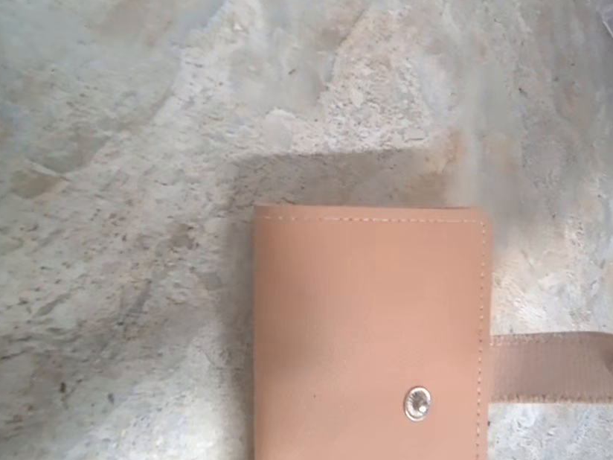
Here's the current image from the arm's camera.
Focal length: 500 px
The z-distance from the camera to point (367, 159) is 6 in.
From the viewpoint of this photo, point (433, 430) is 6 in away.
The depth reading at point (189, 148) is 5 in.
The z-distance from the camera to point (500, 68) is 7 in.
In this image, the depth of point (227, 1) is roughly 5 in.
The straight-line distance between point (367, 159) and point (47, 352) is 4 in.
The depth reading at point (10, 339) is 4 in.
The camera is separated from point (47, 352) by 4 in.
